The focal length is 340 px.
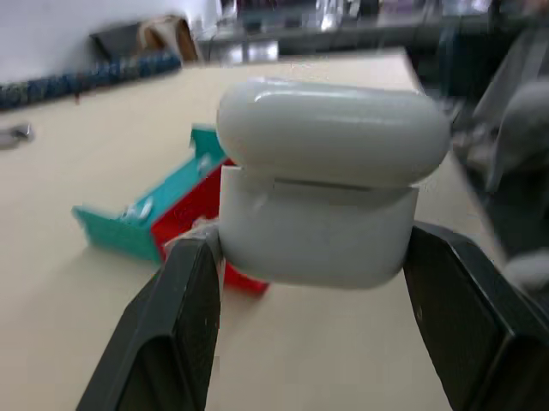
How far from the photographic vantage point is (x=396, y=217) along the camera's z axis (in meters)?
0.08

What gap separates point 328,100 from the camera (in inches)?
2.83

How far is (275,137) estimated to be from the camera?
0.07 metres

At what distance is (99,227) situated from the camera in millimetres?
240

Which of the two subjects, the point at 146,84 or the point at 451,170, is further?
the point at 146,84

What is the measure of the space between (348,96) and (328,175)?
18mm

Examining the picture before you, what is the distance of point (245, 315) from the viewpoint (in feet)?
0.61

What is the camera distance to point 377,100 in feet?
0.24

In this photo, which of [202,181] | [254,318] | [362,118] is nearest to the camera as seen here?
[362,118]

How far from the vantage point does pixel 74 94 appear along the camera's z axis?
672mm

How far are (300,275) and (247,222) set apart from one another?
0.02 metres

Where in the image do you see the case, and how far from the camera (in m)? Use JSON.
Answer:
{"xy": [322, 192], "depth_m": 0.084}

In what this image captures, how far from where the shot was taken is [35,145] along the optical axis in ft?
1.46

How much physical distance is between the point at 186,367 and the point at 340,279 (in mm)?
41

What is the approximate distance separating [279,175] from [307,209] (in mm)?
12

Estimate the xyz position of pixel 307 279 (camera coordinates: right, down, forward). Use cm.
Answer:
(0.9, 1.8, 8.7)

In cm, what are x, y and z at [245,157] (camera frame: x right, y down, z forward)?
(-0.6, -1.2, 7.7)

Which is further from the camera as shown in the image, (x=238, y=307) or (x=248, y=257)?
(x=238, y=307)
